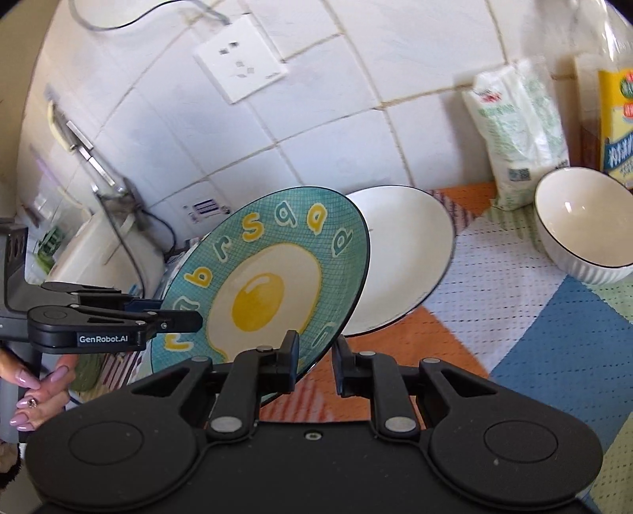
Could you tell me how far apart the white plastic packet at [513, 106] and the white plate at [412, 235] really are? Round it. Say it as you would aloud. seventeen centimetres
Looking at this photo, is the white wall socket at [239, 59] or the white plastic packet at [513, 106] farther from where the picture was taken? the white wall socket
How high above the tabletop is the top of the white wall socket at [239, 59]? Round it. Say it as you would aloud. twenty-nine centimetres
